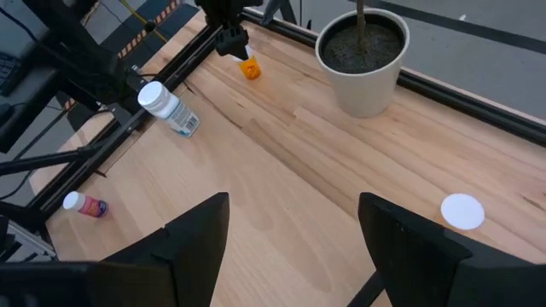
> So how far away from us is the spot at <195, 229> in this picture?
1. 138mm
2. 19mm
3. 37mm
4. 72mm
4. 72mm
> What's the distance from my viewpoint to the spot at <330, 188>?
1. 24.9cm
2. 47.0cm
2. 47.0cm
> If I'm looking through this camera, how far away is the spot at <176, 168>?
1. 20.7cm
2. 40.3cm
2. 40.3cm
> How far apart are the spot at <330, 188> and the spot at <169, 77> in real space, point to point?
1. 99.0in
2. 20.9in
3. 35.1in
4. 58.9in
2. 20.9in
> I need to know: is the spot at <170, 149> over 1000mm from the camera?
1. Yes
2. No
2. No
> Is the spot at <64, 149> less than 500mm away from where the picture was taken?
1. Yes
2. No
2. No
